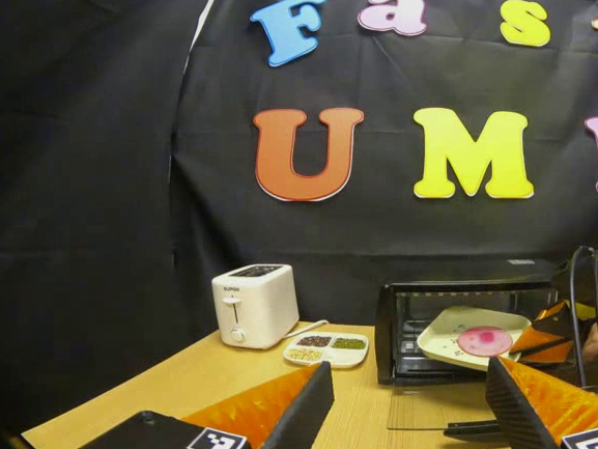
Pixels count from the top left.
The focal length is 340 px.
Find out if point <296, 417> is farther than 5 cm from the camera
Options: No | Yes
Yes
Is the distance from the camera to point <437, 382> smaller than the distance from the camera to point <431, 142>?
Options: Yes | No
Yes
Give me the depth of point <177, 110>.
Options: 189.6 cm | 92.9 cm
92.9 cm
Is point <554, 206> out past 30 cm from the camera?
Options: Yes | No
Yes
